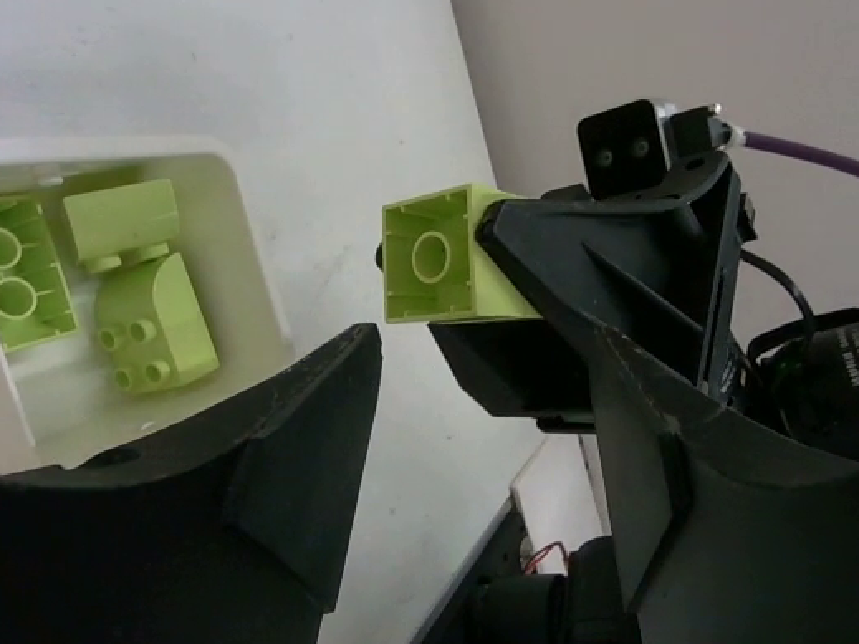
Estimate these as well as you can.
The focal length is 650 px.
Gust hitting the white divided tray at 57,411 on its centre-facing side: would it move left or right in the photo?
Left.

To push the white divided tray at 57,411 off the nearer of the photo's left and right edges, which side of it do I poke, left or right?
Right.

